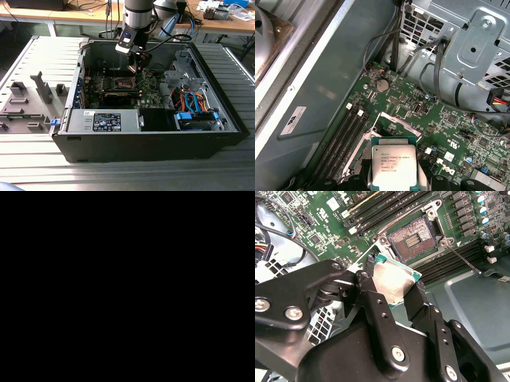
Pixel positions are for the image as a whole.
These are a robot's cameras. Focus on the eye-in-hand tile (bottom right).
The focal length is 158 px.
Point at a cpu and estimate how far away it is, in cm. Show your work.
Position in the image: (394, 279)
Endpoints: (372, 263), (407, 292)
Size in the image = sqrt((407 - 372)**2 + (292 - 263)**2) = 45 px
Actual size ~ 4.4 cm
Depth = focal length * actual size / size in the image = 158 * 4.4 / 45 = 15.4 cm
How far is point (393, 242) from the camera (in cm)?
22.4
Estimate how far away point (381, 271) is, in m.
0.14
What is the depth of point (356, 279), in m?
0.12
